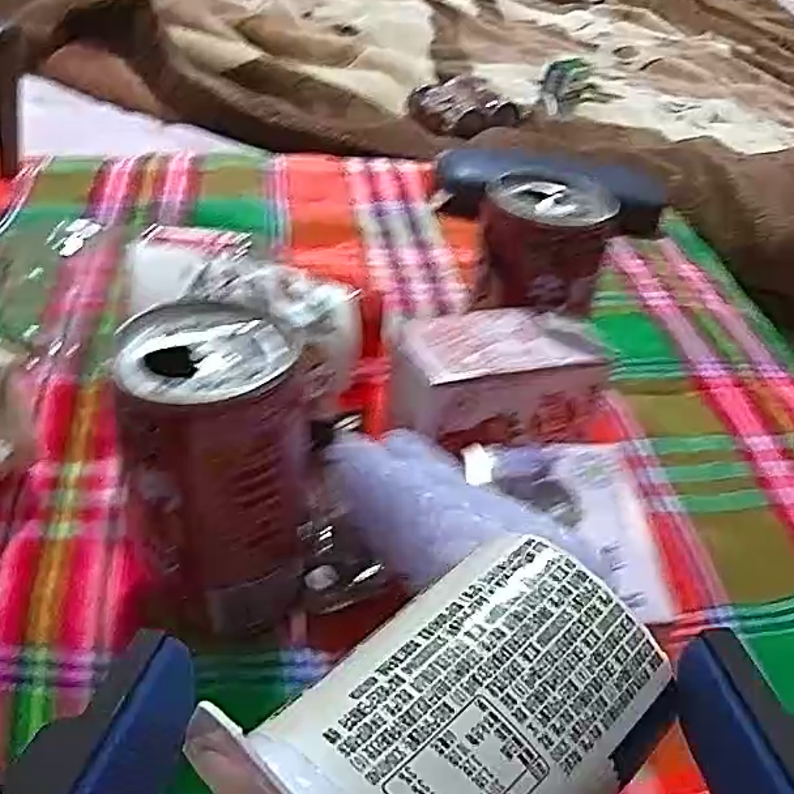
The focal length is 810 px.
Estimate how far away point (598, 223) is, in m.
0.28
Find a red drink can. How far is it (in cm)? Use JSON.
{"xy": [212, 426], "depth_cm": 17.6}
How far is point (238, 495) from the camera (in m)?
0.19
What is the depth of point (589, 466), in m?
0.24
